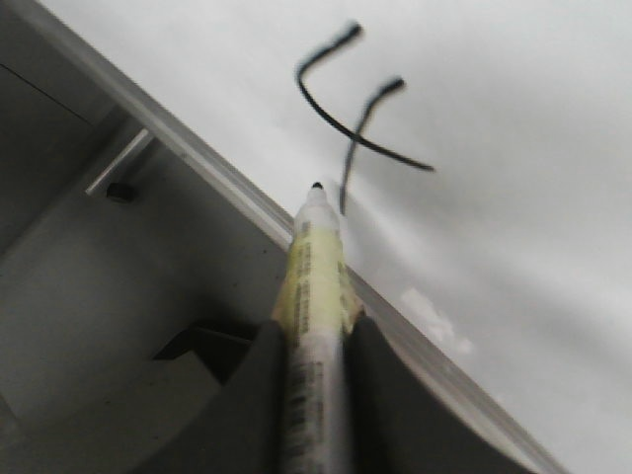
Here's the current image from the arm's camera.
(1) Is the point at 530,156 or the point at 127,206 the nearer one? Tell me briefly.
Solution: the point at 530,156
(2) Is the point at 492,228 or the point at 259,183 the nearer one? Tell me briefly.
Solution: the point at 492,228
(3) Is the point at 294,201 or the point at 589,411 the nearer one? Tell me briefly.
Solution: the point at 589,411
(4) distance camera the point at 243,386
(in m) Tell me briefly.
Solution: Roughly 0.084 m.
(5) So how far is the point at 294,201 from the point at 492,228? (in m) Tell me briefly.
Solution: Just about 0.093 m.
